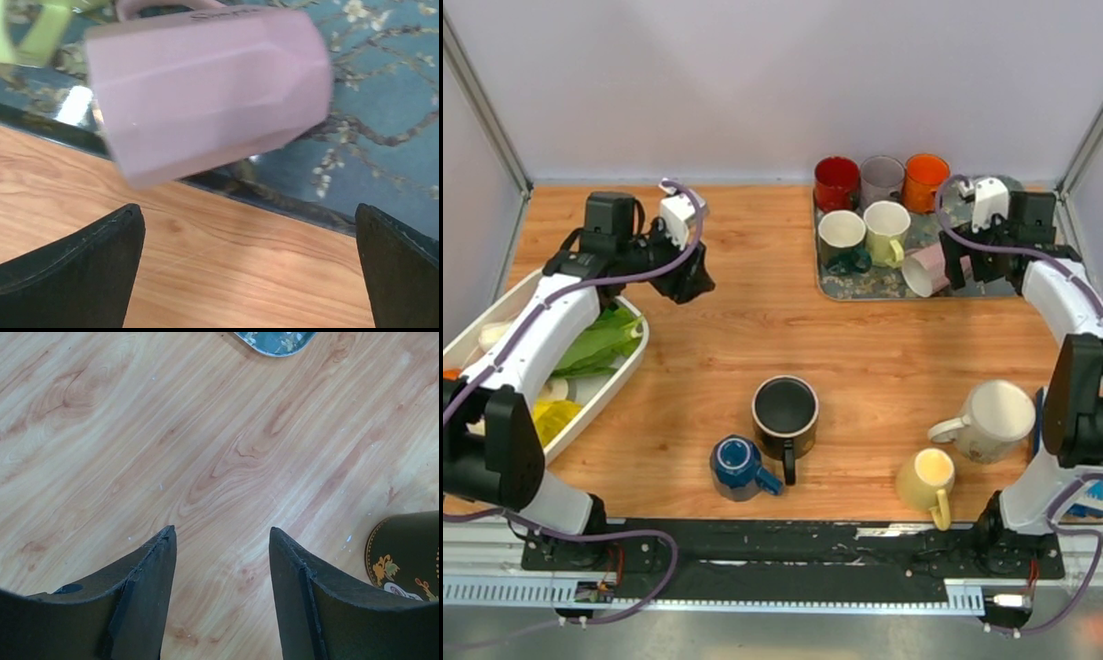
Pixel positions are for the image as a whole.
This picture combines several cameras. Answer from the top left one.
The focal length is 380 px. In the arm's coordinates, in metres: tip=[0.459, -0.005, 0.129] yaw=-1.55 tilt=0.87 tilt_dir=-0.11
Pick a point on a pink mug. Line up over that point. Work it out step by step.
Pink mug: at (206, 91)
Going straight down, the gripper lands at: (222, 194)
Gap right in the image ~ -0.010 m
Gap up in the image ~ 0.052 m
Image right, in the arm's axes = (cos(yaw), sin(yaw)) = (cos(-1.55), sin(-1.55)) = (0.021, -1.000)
Image up, in the arm's axes = (-sin(yaw), cos(yaw)) = (1.000, 0.021)
Move = gap right * image right + gap up * image up = -0.010 * (0.021, -1.000) + 0.052 * (1.000, 0.021) = (0.052, 0.011) m
Target = tip + move = (0.459, -0.005) + (0.052, 0.011) = (0.511, 0.006) m
Length of the move = sqrt(0.052**2 + 0.011**2) = 0.053 m
Lined up to begin with (within 0.02 m)? 0.053 >= 0.02, so no
